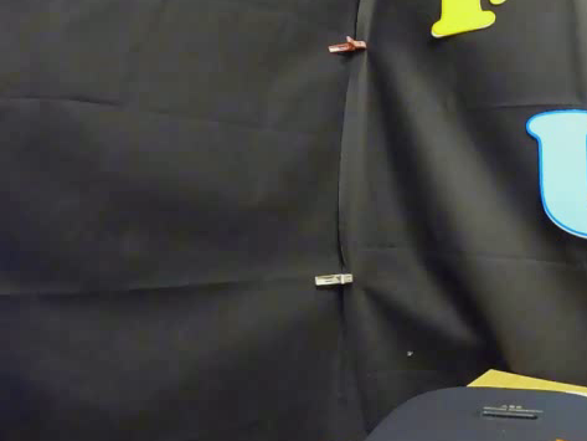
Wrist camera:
- Less than 400 mm from the camera: is that where the surface at (x=559, y=229) is?
A. Yes B. No
- B
- Q: distance between the surface at (x=488, y=362) and the surface at (x=536, y=413)?
A. 1850 mm B. 1045 mm C. 334 mm D. 590 mm
- D
- How far off is the surface at (x=438, y=316) from whoever took this picture?
A. 394 mm B. 863 mm C. 4140 mm D. 1890 mm
- B
- How far is the surface at (x=464, y=370) from me, looking through this camera?
A. 442 mm B. 242 mm C. 808 mm D. 1476 mm
- C
- which one closer to camera, the surface at (x=536, y=413) or the surface at (x=488, y=362)?
A. the surface at (x=536, y=413) B. the surface at (x=488, y=362)
- A
- Find the depth of the surface at (x=237, y=80).
A. 916 mm B. 1554 mm C. 4472 mm D. 2636 mm
- A
- What is the Euclidean distance between the surface at (x=438, y=316) and the surface at (x=237, y=80)?
A. 2432 mm B. 1403 mm C. 810 mm D. 467 mm
- C
